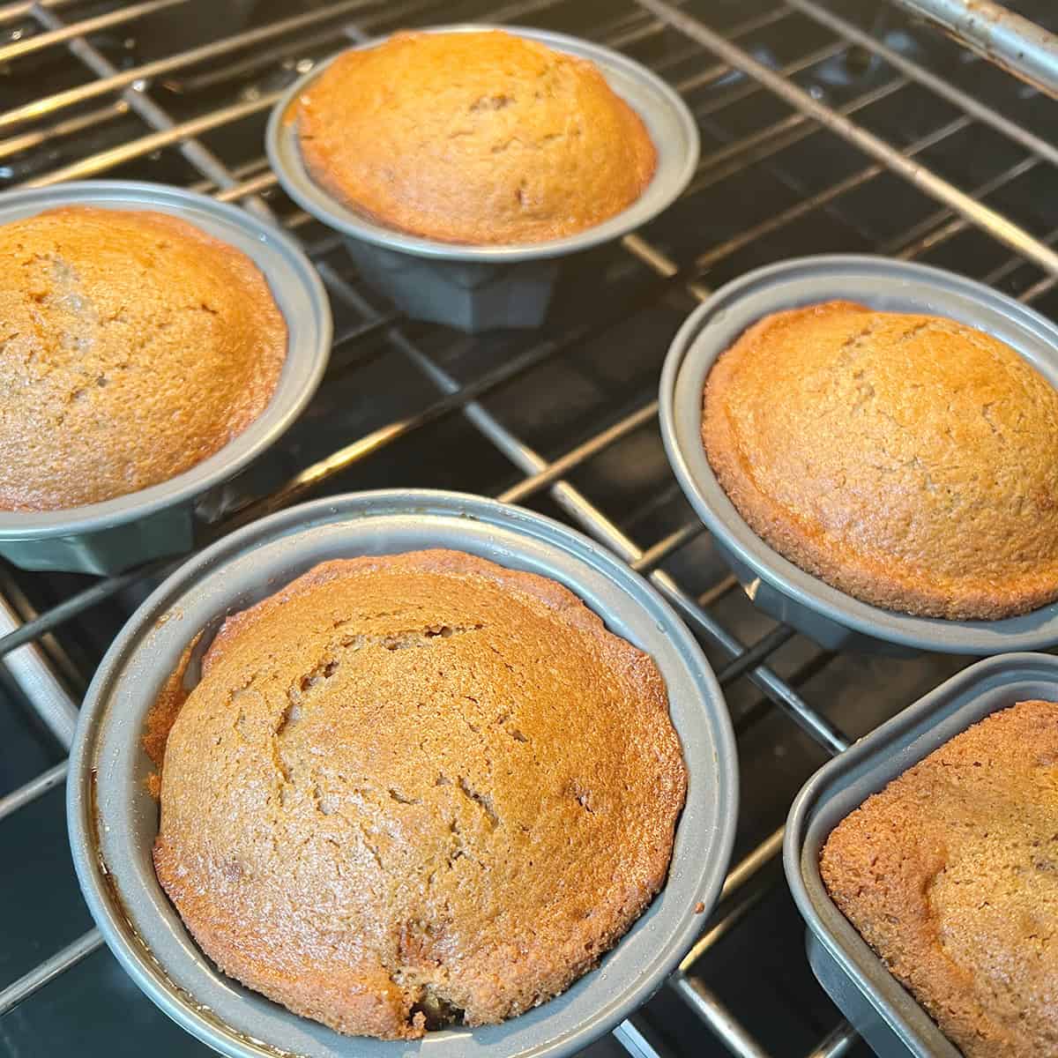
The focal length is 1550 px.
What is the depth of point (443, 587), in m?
0.298
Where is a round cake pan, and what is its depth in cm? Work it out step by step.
Position in the image: (492, 269)
Edge pixels: (349, 249), (695, 148)
Size in the image = √((695 - 349)² + (249 - 148)²) = 360 px
Actual size ≈ 9.2 cm
Depth = focal length × actual size / size in the image = 1550 × 9.2 / 360 = 39.6 cm
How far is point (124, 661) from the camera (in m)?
0.286
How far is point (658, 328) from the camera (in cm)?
45.7
